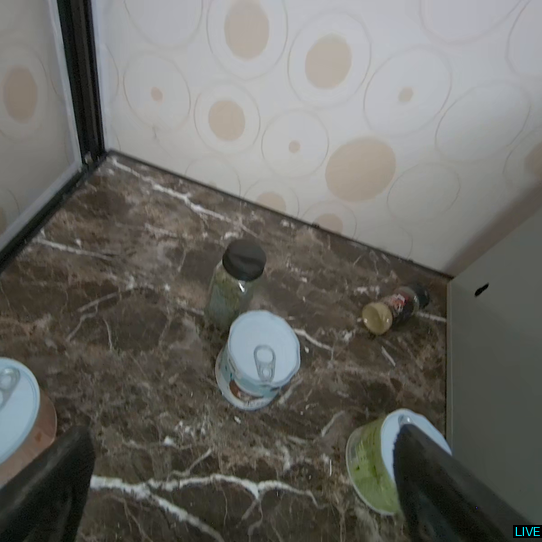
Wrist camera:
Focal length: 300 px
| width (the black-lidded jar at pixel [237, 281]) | 1.8 inches |
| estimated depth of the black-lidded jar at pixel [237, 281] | 11.8 inches |
